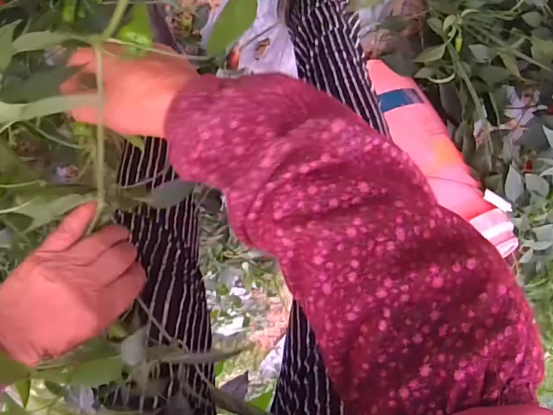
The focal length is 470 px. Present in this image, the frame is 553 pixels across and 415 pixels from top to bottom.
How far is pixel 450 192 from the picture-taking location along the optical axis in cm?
65.1

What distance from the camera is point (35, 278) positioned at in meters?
0.289

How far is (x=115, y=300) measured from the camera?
31.1cm

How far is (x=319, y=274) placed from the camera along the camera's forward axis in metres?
0.251

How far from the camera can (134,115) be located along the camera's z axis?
30.2cm

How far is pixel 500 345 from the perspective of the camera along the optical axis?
0.191 meters

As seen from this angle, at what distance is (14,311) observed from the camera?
287 mm

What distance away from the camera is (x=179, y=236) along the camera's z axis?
1.626 feet

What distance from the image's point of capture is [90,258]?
30.9cm
